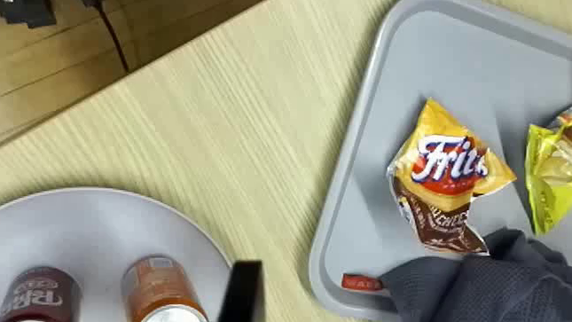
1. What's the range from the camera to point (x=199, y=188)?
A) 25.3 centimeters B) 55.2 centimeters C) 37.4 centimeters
B
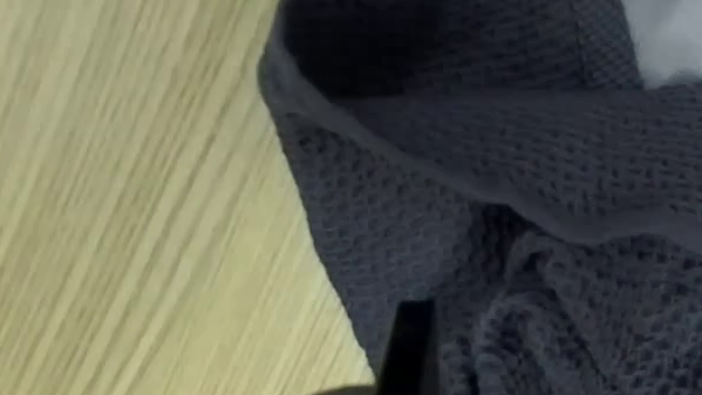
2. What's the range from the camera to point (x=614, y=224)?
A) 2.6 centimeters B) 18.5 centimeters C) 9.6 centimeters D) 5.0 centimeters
B
